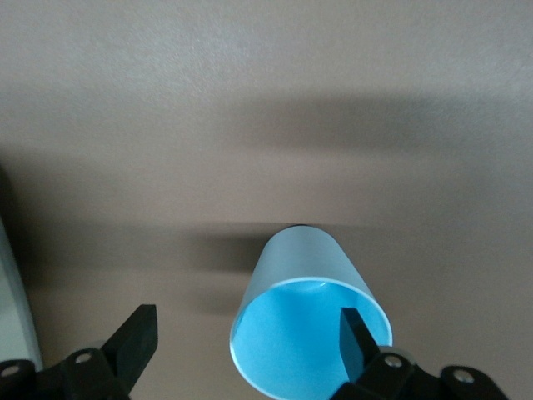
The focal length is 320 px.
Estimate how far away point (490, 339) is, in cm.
24.7
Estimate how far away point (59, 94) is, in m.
0.199
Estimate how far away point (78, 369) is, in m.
0.099
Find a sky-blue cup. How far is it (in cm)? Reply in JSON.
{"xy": [284, 337], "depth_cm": 20.1}
